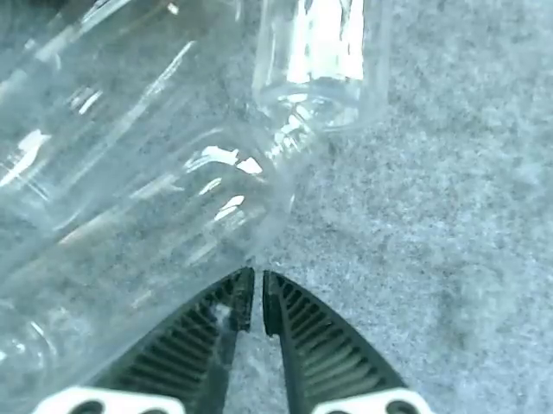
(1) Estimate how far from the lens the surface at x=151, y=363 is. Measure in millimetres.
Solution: 86 millimetres or so.
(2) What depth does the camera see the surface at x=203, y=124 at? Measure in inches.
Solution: Somewhere near 5.5 inches.
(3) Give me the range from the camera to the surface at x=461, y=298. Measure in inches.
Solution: Its depth is about 5.4 inches.
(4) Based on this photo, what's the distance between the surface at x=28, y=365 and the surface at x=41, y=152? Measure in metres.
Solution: roughly 0.070 metres
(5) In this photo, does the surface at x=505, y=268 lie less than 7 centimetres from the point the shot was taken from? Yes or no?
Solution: no
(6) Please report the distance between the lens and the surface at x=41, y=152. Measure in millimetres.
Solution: Estimated at 134 millimetres.
